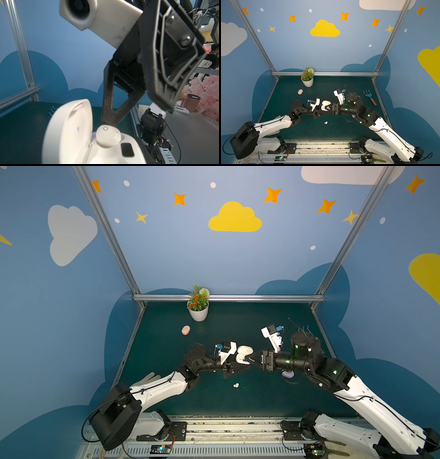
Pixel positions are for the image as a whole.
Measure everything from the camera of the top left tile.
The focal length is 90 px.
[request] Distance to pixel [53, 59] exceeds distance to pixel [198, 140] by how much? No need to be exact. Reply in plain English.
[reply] Something like 19 cm.
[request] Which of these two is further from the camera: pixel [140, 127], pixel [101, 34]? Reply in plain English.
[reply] pixel [140, 127]
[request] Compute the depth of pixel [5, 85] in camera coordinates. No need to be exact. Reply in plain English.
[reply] That's 52 cm.
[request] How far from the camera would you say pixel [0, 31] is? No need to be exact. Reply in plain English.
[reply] It's 51 cm away.
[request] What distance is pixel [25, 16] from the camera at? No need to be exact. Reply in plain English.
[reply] I'd estimate 56 cm.
